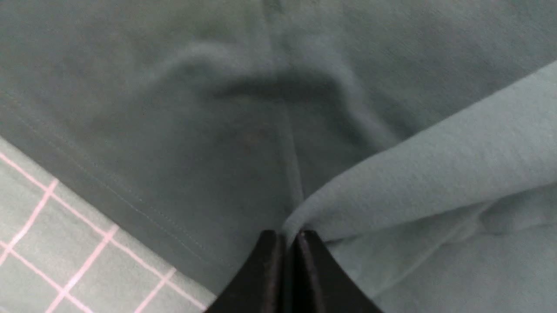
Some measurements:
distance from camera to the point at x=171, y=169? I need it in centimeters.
19.9
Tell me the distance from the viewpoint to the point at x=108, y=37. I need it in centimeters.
18.2
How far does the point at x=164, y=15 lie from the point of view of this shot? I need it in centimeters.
17.4
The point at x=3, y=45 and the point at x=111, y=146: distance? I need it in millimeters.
68
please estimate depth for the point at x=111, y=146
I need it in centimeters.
20.2
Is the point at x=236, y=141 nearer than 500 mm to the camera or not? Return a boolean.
True
